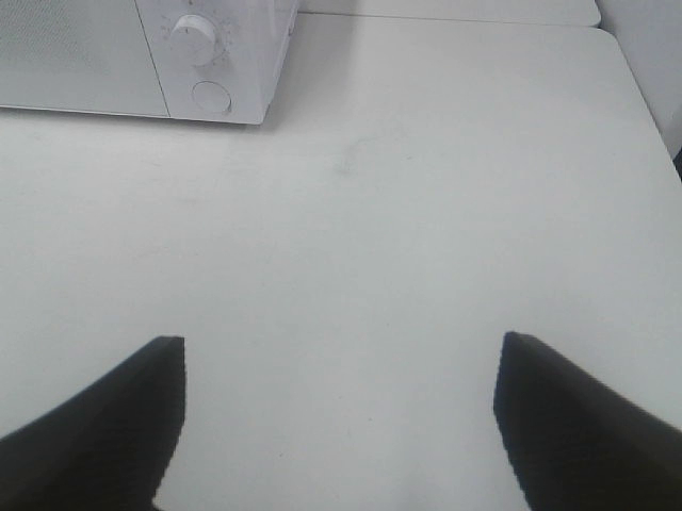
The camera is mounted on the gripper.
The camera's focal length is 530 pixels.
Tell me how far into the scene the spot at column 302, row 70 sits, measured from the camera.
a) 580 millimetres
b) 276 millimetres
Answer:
a)
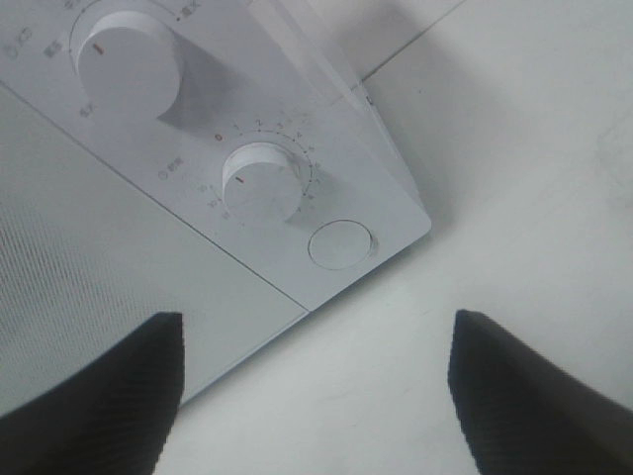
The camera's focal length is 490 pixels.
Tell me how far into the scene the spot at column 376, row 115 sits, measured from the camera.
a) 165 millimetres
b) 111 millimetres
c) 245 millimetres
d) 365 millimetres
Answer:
d)
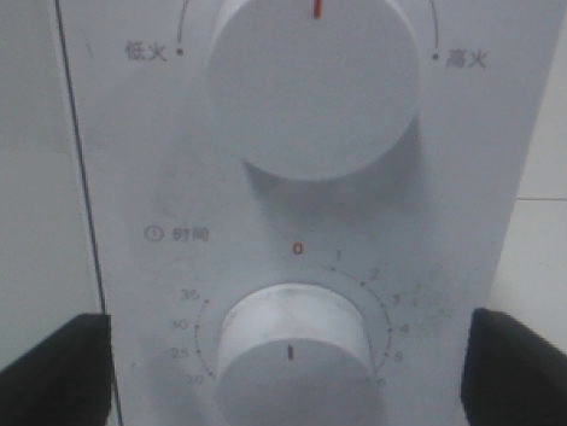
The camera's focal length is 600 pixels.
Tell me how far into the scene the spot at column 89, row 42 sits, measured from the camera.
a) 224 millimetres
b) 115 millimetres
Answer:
b)
